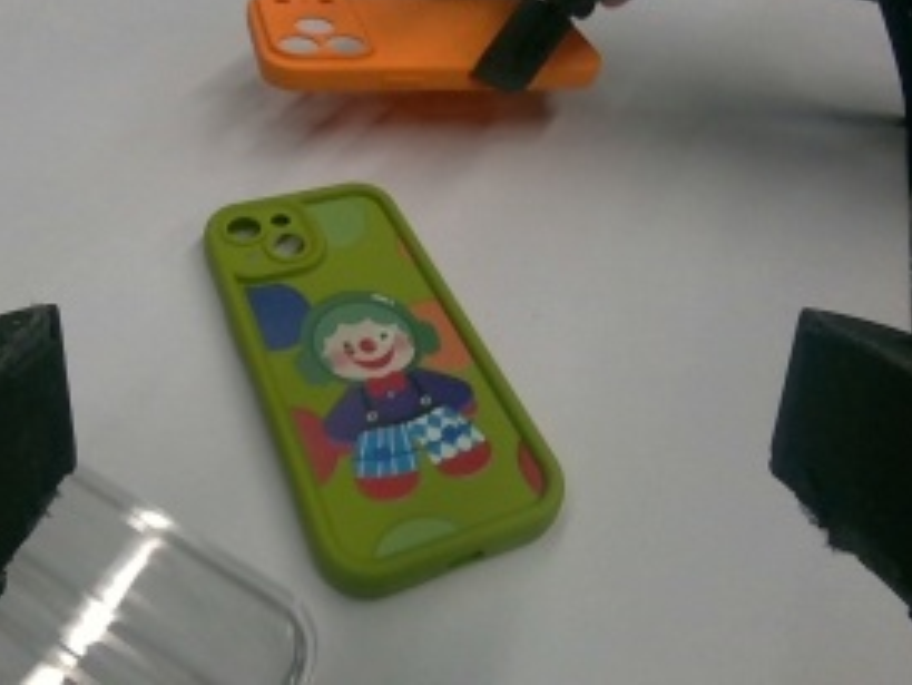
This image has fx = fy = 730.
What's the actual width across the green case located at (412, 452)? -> 0.075m
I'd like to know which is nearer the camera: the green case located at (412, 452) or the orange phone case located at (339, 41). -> the green case
